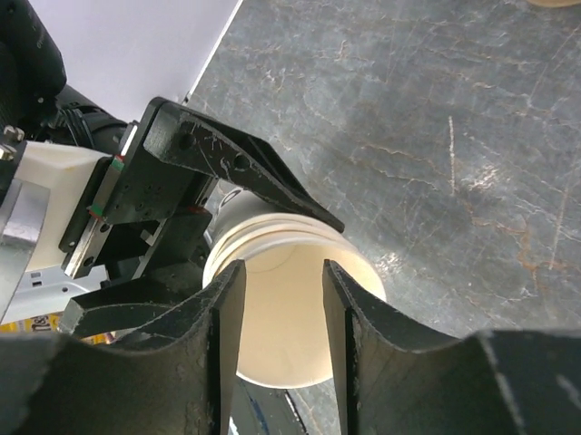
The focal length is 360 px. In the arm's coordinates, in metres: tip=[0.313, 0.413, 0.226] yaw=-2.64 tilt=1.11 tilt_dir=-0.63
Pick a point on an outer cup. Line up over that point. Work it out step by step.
Outer cup: pixel (260, 244)
Where the gripper would land: (444, 255)
Error right in the picture: about -0.016 m
Error up in the picture: about 0.010 m
Picture right, in the arm's axes = (cos(yaw), sin(yaw)) = (cos(-2.64), sin(-2.64)) = (-0.877, -0.481)
Picture up, in the arm's axes = (-sin(yaw), cos(yaw)) = (0.481, -0.877)
Move = error right * picture right + error up * picture up = -0.016 * (-0.877, -0.481) + 0.010 * (0.481, -0.877) = (0.019, -0.001) m
Target = tip + move = (0.313, 0.413) + (0.019, -0.001) = (0.332, 0.412) m
Distance to move = sqrt(0.019^2 + (-0.001)^2) = 0.019 m
Lined up already (within 0.02 m)? 0.019 < 0.02, so yes
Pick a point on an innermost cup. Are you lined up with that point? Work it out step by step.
Innermost cup: pixel (285, 353)
Where the gripper would land: (444, 255)
Error right in the picture: about -0.030 m
Error up in the picture: about -0.049 m
Picture right, in the arm's axes = (cos(yaw), sin(yaw)) = (cos(-2.64), sin(-2.64)) = (-0.877, -0.481)
Picture up, in the arm's axes = (-sin(yaw), cos(yaw)) = (0.481, -0.877)
Move = error right * picture right + error up * picture up = -0.030 * (-0.877, -0.481) + (-0.049) * (0.481, -0.877) = (0.003, 0.057) m
Target = tip + move = (0.313, 0.413) + (0.003, 0.057) = (0.316, 0.470) m
Distance to move = sqrt(0.003^2 + 0.057^2) = 0.057 m
Lined up (within 0.02 m)? 0.057 >= 0.02, so no
